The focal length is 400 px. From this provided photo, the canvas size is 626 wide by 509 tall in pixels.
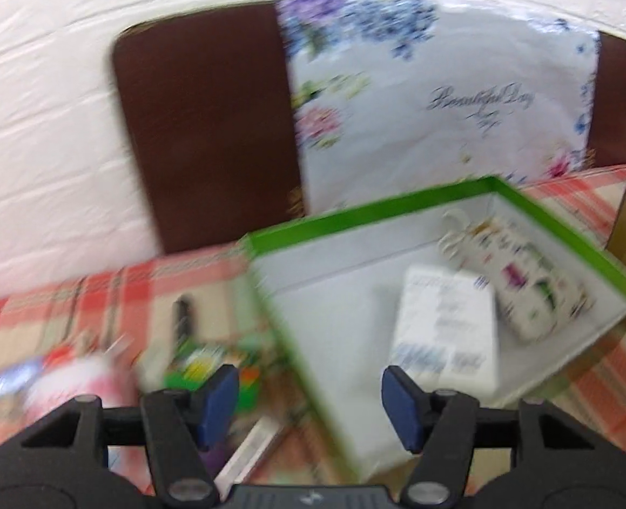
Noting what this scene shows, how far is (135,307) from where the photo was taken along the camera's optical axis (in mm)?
359

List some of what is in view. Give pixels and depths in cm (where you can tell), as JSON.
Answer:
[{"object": "table", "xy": [22, 321], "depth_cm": 34.4}, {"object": "green box", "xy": [427, 207], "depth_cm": 37.1}, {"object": "loose clutter", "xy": [207, 363]}]

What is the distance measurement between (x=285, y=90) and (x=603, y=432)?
0.401 metres

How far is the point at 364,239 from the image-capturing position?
1.179 ft

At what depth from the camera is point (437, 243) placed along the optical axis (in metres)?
0.383

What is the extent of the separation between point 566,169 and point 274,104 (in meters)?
0.467

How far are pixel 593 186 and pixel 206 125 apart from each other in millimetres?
539

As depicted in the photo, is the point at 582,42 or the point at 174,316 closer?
the point at 174,316

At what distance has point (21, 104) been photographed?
0.982 ft

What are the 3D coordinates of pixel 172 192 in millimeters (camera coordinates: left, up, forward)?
(143, 65, 394)

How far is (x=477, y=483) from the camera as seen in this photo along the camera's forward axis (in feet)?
0.679

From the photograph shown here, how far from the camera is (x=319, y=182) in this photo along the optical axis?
43.2 cm

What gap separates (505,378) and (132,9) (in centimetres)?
44.0

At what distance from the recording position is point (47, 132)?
326 mm

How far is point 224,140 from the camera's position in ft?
1.240

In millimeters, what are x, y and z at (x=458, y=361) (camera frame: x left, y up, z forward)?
(-96, -69, 247)

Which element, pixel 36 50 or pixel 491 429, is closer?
pixel 491 429

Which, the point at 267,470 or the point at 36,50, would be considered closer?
the point at 267,470
